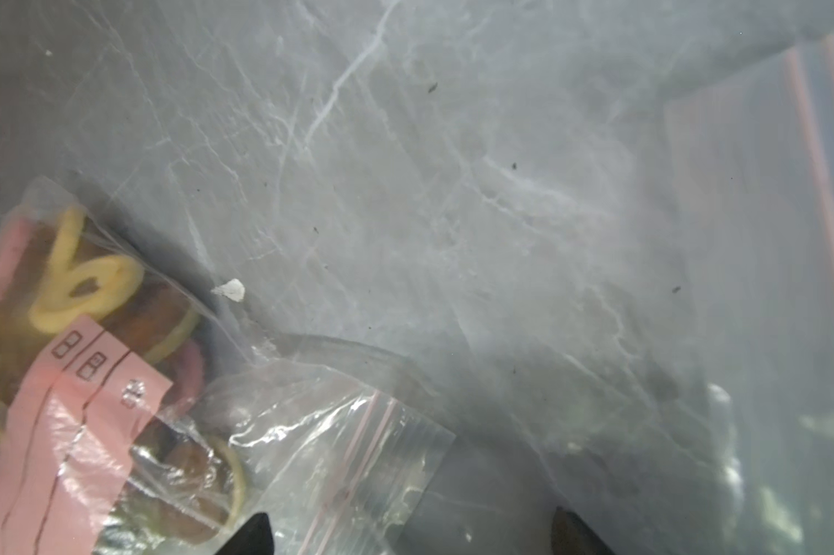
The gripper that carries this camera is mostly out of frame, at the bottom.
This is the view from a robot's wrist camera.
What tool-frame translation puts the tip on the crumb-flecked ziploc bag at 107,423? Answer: Head 8.0 cm left, 2.3 cm up and 1.2 cm forward.
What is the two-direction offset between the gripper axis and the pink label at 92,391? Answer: The alignment correction needed for the pink label at 92,391 in the gripper frame is 8.4 cm left and 3.0 cm up.
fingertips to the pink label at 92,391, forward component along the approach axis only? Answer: Looks like 1.5 cm.
